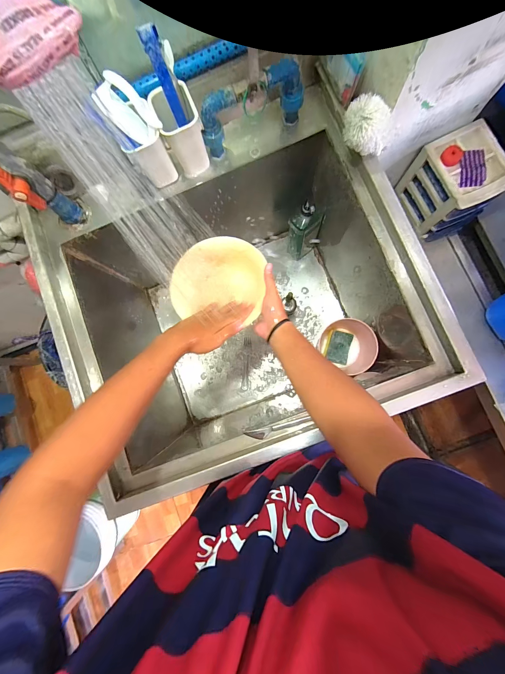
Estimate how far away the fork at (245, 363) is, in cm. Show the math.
Edges: (248, 335), (244, 391)
True size: about 18.7 cm
Size in pixels = sqrt((248 - 244)^2 + (391 - 335)^2) = 56 px
Focal length: about 260 px
Depth = focal length * true size / size in pixels = 260 * 18.7 / 56 = 86.8 cm
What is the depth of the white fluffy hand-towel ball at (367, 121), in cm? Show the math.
Edges: (366, 93), (366, 156)
True size: about 10.8 cm
Size in pixels = 156 - 93 = 63 px
Depth = focal length * true size / size in pixels = 260 * 10.8 / 63 = 44.6 cm
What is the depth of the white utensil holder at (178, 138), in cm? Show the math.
Edges: (160, 86), (192, 178)
True size: about 18.6 cm
Size in pixels = sqrt((192 - 160)^2 + (178 - 86)^2) = 97 px
Depth = focal length * true size / size in pixels = 260 * 18.6 / 97 = 49.9 cm
